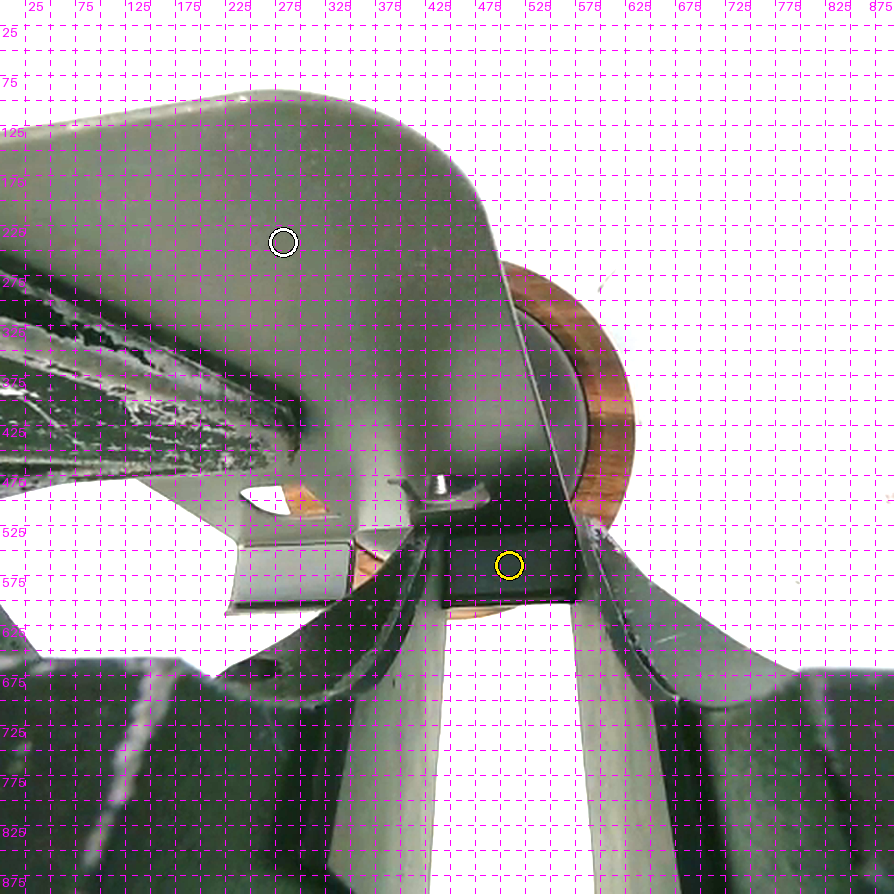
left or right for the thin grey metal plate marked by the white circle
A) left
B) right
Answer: A
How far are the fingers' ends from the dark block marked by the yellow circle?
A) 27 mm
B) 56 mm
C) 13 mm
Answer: C
